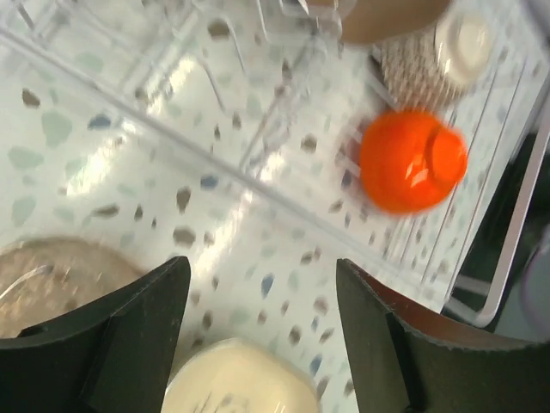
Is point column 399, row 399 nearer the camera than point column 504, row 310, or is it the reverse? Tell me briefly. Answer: Point column 399, row 399, by the look of it.
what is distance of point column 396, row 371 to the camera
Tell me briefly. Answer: About 3.0 inches.
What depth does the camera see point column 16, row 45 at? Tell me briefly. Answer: 8.7 inches.
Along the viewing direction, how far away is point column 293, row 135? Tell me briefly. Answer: Depth: 12.6 inches.
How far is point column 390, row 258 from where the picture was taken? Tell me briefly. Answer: Close to 14.9 inches.
